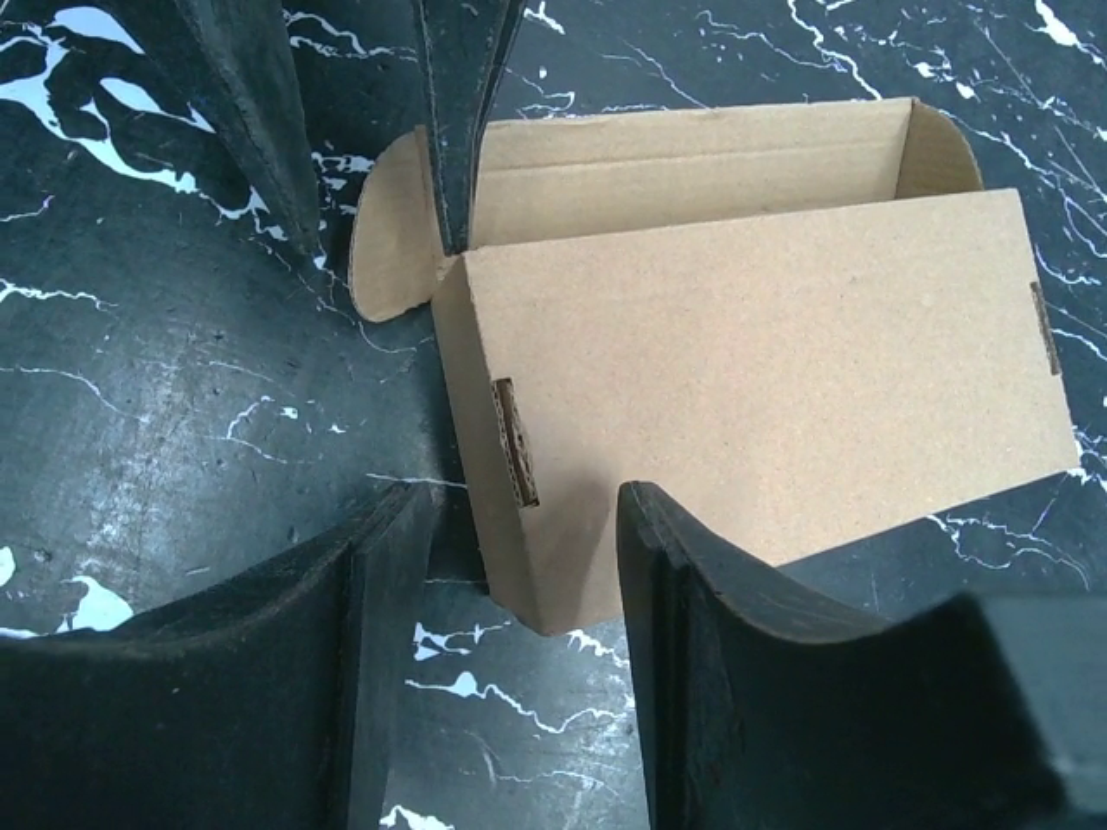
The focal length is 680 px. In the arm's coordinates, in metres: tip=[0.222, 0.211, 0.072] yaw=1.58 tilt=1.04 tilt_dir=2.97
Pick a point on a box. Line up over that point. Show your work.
Box: pixel (713, 303)
Where the gripper would land: (508, 498)
Error right in the picture ≈ 0.052 m
Error up in the picture ≈ 0.051 m
Picture right, in the arm's axes = (cos(yaw), sin(yaw)) = (cos(1.58), sin(1.58)) = (-0.009, 1.000)
Picture up, in the arm's axes = (-sin(yaw), cos(yaw)) = (-1.000, -0.009)
Move = error right × picture right + error up × picture up = 0.052 × (-0.009, 1.000) + 0.051 × (-1.000, -0.009) = (-0.051, 0.052) m
Goal = tip + move = (0.222, 0.211) + (-0.051, 0.052) = (0.171, 0.263) m
Length of the move = √((-0.051)² + 0.052²) = 0.073 m
Lined up to begin with (within 0.02 m)? 0.073 ≥ 0.02, so no
